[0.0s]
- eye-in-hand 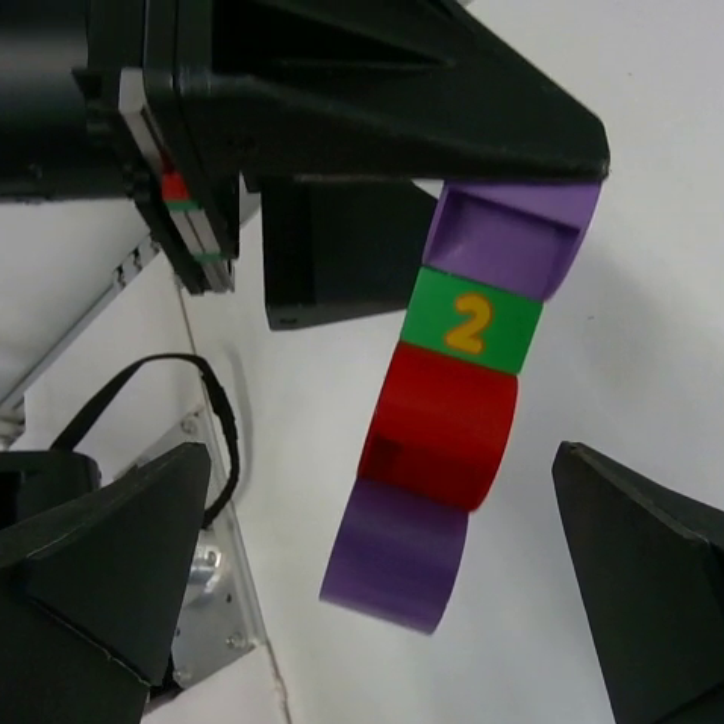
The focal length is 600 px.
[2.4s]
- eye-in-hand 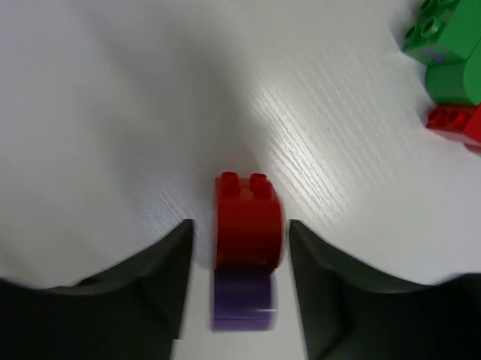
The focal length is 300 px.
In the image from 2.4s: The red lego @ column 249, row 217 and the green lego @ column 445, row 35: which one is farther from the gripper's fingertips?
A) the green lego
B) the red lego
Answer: A
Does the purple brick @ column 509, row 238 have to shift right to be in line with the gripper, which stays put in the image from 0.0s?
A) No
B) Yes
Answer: A
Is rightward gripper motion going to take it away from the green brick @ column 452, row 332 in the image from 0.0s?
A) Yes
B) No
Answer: B
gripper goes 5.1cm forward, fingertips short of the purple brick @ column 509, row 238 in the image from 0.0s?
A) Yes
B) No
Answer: B
